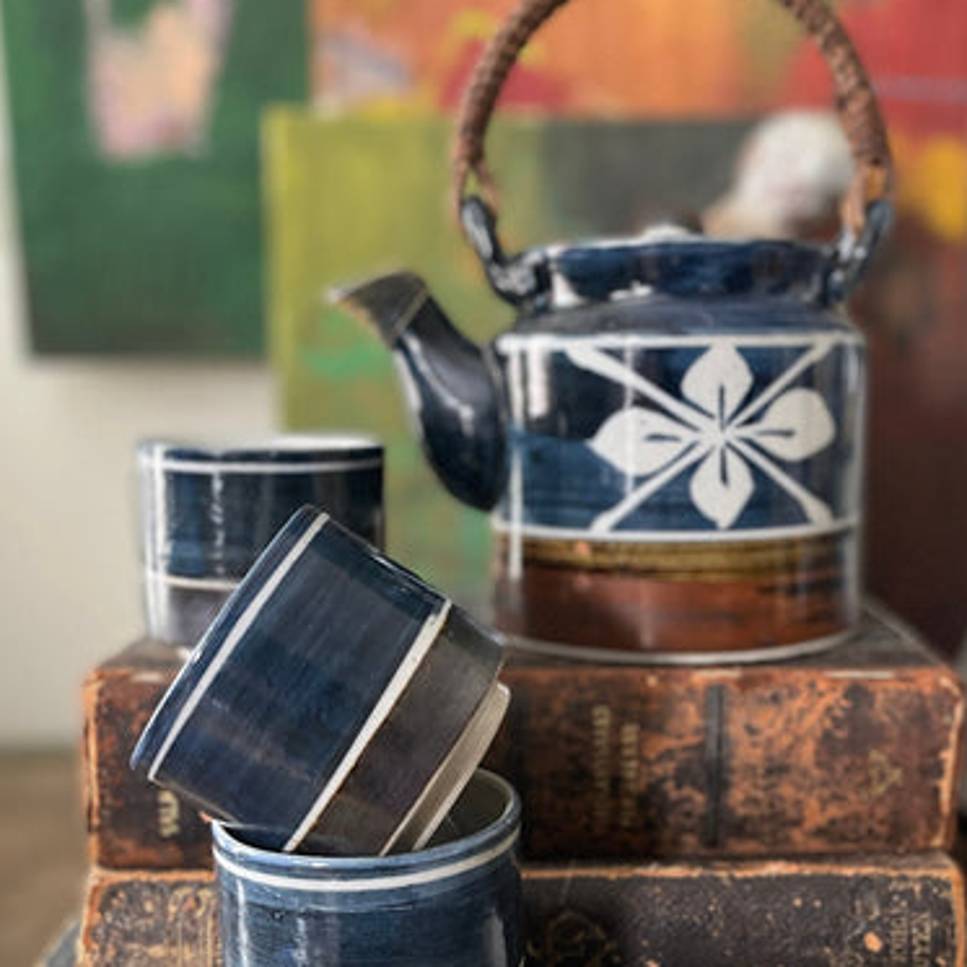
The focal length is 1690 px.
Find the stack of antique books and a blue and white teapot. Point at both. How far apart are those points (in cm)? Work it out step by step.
Stack of antique books: pixel (618, 856), depth ≈ 45.6 cm
Blue and white teapot: pixel (659, 384), depth ≈ 44.7 cm
Gap in the image plane ≈ 12.6 cm
Depth gap = 45.6 - 44.7 = 0.9 cm
Total distance = sqrt(gap in the image plane^2 + depth gap^2) = sqrt(12.6^2 + 0.9^2) = 12.6 cm
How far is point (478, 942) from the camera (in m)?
0.378
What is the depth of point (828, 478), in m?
0.469
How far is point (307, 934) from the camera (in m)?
0.368
